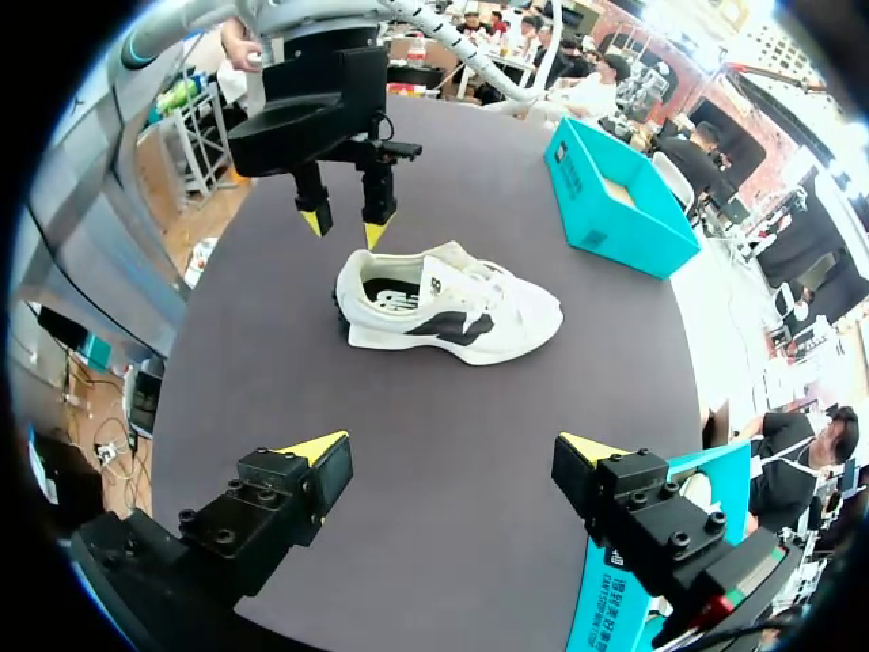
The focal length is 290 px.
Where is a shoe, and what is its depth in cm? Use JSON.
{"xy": [454, 302], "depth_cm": 29.1}
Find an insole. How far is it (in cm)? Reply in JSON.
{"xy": [394, 295], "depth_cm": 33.7}
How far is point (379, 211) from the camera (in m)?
0.211
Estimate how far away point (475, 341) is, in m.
0.336
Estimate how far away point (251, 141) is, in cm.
9.1
